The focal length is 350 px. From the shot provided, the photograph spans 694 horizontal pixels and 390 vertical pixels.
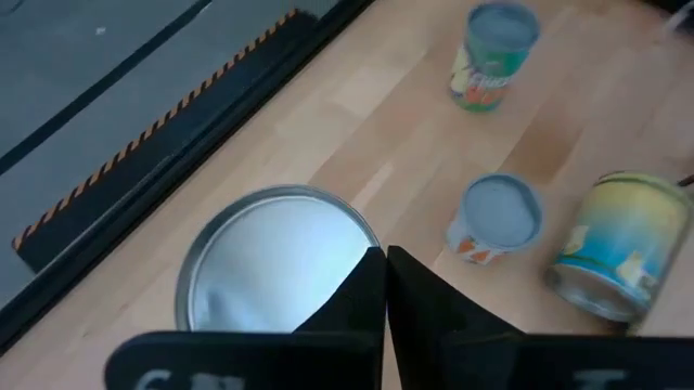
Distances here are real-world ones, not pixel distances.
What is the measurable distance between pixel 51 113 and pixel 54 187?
0.406m

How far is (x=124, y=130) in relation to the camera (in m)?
1.518

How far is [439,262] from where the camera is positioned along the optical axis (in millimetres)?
316

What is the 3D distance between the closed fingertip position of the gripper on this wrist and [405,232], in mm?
223

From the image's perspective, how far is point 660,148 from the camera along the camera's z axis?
13.88 inches

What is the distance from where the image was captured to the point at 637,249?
0.248 metres

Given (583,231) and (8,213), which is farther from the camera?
(8,213)

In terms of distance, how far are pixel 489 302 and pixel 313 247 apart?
0.239m

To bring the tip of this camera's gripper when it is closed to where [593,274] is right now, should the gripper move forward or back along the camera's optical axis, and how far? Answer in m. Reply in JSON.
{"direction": "forward", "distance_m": 0.137}

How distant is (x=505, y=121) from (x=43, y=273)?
0.469 m

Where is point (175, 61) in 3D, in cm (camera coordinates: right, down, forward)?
(-84.3, -66.3, 167.8)

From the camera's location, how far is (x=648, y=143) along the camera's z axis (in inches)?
14.02

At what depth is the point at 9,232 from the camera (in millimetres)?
1326

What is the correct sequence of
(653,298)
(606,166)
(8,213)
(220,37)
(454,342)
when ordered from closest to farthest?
(454,342) → (653,298) → (606,166) → (8,213) → (220,37)

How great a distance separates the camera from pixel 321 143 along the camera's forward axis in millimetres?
370

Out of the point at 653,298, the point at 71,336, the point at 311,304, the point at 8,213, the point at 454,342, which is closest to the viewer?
the point at 454,342

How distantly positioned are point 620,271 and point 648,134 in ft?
0.675

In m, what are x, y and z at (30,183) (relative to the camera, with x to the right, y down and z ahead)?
(-1.303, -0.061, 1.417)

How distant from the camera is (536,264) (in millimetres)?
312

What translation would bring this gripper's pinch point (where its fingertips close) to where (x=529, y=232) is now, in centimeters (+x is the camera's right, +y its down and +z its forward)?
(12.9, 0.7, 16.1)

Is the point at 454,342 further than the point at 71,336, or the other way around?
the point at 71,336

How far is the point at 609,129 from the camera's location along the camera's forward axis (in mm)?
364

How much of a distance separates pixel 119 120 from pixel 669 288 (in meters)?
1.843

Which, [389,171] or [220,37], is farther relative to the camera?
[220,37]

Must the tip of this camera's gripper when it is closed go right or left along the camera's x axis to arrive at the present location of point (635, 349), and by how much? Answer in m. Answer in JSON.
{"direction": "right", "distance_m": 0.019}

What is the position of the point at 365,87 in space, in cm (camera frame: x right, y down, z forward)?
(1.8, -12.6, 39.8)

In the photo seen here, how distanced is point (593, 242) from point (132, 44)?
2.098 meters
